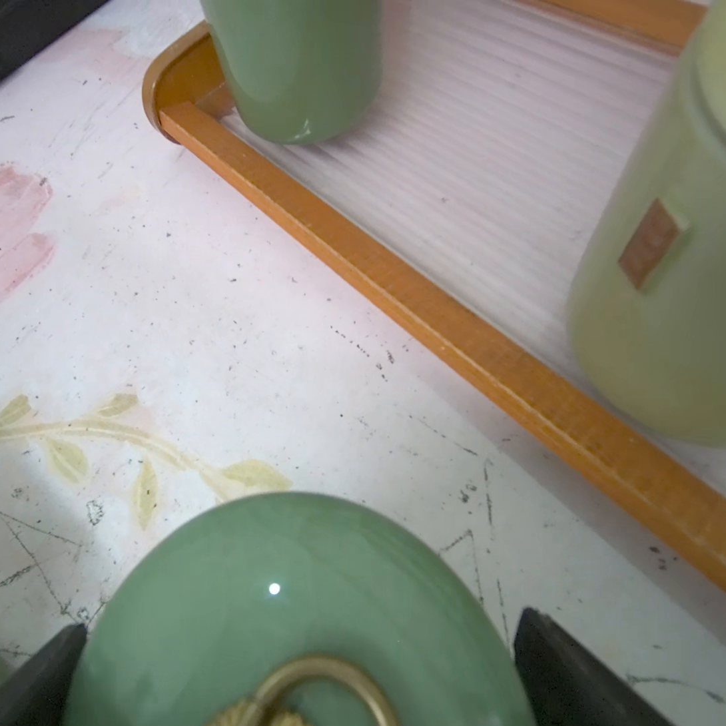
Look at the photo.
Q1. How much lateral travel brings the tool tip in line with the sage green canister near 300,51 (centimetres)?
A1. left 0.2

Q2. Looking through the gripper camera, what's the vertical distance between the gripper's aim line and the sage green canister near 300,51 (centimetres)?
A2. up 12.1

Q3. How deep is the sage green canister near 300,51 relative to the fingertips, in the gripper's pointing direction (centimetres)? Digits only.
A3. 15.0

